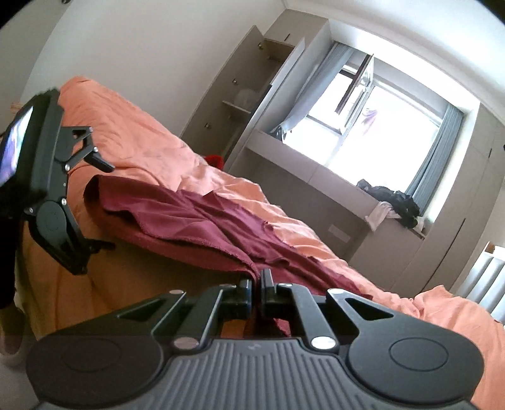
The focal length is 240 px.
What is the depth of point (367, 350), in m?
0.050
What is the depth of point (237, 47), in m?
1.863
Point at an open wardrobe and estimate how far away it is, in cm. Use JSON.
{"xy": [249, 95], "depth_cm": 228.5}
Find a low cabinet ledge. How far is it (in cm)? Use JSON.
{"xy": [341, 186], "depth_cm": 187.5}
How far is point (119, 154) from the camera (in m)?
0.448
